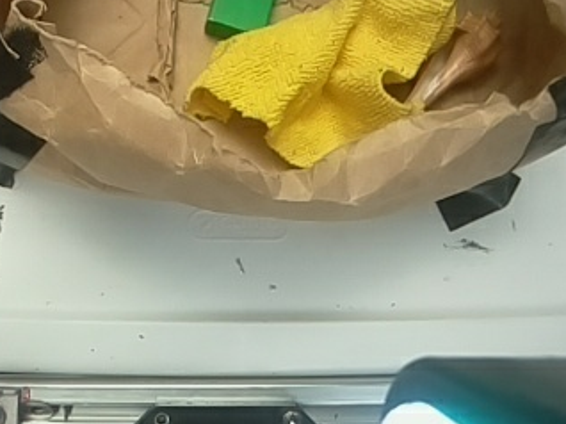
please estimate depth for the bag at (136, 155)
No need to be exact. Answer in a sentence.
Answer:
It's 7 in away.
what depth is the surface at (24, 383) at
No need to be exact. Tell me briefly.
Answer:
Around 10 in.
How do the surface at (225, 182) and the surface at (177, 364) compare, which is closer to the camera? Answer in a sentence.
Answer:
The surface at (225, 182) is closer.
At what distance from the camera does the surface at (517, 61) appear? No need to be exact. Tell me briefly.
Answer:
About 12 in.
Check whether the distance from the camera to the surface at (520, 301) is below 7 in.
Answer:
no
